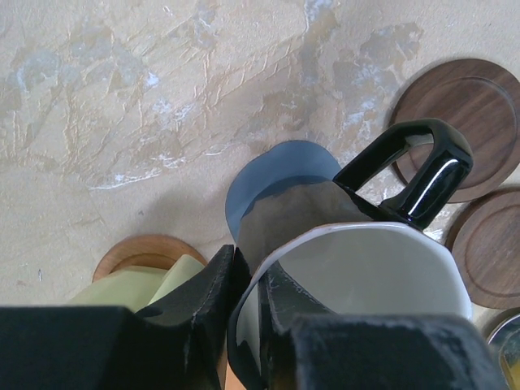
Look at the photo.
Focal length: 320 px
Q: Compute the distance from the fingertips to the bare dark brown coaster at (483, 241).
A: about 0.174 m
